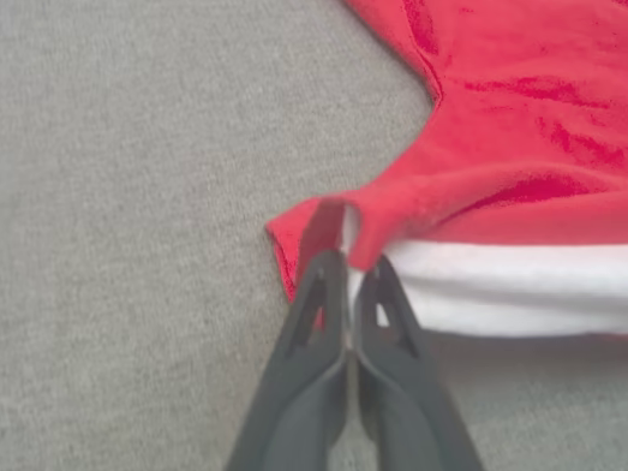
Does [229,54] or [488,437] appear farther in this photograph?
[229,54]

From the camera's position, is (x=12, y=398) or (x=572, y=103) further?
(x=572, y=103)

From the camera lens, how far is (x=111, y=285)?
0.203 m

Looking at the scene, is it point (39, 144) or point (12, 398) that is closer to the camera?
point (12, 398)

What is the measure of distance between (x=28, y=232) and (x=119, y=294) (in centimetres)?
4.0

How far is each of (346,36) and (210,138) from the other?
84mm

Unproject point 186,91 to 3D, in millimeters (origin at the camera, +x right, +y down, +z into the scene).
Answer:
(-52, -59, 245)

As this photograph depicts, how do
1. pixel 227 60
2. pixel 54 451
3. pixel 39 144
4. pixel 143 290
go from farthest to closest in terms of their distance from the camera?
pixel 227 60 → pixel 39 144 → pixel 143 290 → pixel 54 451

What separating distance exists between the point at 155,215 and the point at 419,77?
0.422 ft

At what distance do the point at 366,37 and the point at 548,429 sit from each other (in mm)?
182

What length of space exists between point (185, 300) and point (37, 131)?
9.0 cm

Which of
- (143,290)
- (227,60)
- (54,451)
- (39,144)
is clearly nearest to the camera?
(54,451)

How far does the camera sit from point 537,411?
7.82 inches

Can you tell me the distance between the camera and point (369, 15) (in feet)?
0.879

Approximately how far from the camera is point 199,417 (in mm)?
187

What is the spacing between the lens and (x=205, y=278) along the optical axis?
20.7 cm

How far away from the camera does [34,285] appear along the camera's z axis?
201mm

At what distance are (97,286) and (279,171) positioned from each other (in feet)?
0.251

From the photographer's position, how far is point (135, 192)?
0.220 metres

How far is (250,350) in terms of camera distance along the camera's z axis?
19.8 cm

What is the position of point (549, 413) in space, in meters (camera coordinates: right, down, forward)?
(0.081, 0.062, 0.199)

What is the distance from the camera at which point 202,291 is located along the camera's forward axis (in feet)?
0.671

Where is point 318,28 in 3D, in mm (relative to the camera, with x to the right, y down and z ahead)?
(2, -95, 270)
